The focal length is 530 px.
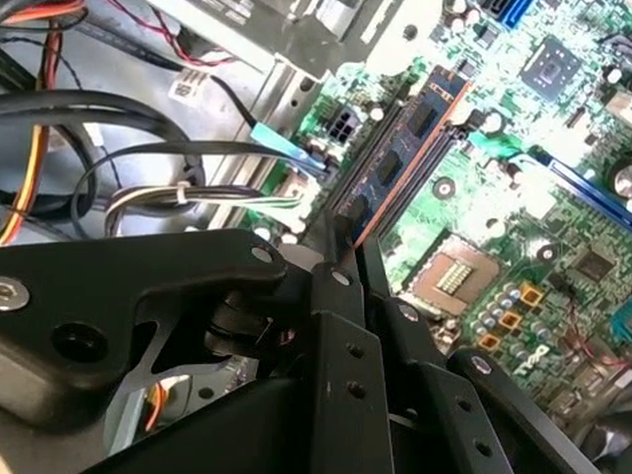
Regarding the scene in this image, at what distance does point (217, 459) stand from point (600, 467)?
0.906 ft

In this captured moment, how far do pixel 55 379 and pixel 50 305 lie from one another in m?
0.012

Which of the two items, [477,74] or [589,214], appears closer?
[477,74]

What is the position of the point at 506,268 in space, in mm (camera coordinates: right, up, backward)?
(107, -18, -296)

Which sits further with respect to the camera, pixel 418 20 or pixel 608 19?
pixel 608 19

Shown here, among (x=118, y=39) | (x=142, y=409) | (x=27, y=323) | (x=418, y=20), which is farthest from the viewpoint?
(x=142, y=409)

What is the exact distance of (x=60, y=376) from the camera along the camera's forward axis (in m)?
0.062

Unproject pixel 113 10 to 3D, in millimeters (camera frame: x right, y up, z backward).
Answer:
(-87, 97, -231)

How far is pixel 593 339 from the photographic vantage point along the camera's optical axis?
32.0 centimetres

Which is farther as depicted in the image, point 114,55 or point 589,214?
point 589,214

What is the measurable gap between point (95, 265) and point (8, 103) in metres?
0.122

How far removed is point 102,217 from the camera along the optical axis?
0.264 metres

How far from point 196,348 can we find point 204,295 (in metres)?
0.015

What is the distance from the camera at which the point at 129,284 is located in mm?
81

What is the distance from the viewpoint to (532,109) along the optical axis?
25.7cm

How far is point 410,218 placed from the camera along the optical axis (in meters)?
0.278

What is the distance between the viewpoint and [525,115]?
0.258 m

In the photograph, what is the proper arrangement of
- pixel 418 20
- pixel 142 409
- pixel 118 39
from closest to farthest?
1. pixel 418 20
2. pixel 118 39
3. pixel 142 409

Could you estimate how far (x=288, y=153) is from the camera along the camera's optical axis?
24.2 centimetres

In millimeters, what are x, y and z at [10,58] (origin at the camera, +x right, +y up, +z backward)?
(-118, 69, -207)

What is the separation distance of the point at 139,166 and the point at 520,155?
0.190 meters

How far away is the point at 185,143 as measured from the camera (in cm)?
21.5

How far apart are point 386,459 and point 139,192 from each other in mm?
166
